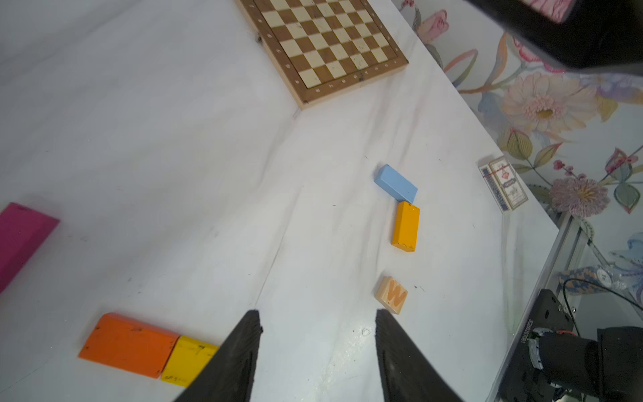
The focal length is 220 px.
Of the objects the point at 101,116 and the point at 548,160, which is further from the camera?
the point at 548,160

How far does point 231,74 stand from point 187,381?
0.32m

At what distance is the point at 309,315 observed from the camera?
24.8 centimetres

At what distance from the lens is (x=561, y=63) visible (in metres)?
0.11

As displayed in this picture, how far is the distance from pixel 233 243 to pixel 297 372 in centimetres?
14.1

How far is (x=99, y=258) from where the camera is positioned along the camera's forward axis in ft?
0.66

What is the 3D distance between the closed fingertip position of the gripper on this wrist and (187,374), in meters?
0.17

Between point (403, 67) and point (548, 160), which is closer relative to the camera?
point (403, 67)

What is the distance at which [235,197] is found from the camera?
256 mm

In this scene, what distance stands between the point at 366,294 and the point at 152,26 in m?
0.41

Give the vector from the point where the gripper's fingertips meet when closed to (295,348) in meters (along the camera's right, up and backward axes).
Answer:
(-0.024, -0.098, -0.139)

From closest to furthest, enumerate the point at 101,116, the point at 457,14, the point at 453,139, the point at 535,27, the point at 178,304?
1. the point at 535,27
2. the point at 178,304
3. the point at 101,116
4. the point at 453,139
5. the point at 457,14

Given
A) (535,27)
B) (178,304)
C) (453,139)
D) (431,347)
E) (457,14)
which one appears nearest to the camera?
(535,27)

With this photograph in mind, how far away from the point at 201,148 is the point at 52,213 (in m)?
0.13

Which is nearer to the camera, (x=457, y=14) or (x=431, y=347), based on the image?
(x=431, y=347)

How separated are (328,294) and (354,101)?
10.67 inches

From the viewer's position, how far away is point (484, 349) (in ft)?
1.03

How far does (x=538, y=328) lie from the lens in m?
0.35

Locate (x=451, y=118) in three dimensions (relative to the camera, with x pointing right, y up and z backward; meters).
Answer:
(0.259, 0.142, -0.438)

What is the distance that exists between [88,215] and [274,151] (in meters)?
0.19

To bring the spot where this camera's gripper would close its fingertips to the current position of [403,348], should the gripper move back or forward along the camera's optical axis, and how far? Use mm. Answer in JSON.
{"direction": "back", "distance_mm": 24}

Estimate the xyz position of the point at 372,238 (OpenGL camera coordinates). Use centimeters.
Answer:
(7.2, -5.4, -30.3)

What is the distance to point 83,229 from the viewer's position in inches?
7.99

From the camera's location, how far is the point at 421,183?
36.3 centimetres

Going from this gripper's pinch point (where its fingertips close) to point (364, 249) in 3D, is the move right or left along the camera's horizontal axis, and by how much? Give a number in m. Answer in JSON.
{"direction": "right", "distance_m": 0.060}

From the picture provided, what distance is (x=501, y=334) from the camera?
333 mm

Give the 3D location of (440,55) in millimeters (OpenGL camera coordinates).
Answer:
(285, 307, -525)
